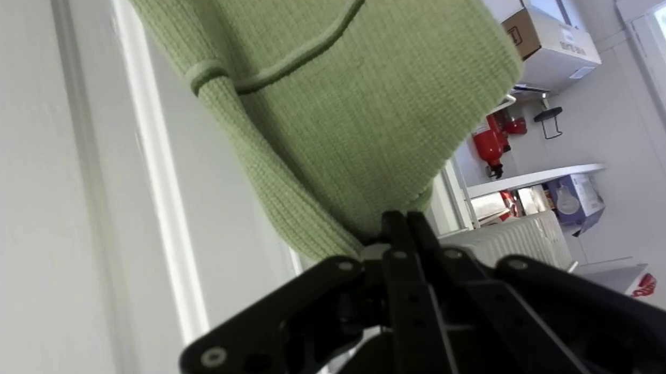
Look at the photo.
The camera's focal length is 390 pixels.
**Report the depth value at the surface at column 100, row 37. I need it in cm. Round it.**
24 cm

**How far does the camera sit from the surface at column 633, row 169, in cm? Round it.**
125 cm

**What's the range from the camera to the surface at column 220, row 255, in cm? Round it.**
24 cm

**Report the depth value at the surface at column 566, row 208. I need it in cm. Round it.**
107 cm

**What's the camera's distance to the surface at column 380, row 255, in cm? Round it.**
14 cm

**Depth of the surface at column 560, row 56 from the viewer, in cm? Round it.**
107 cm

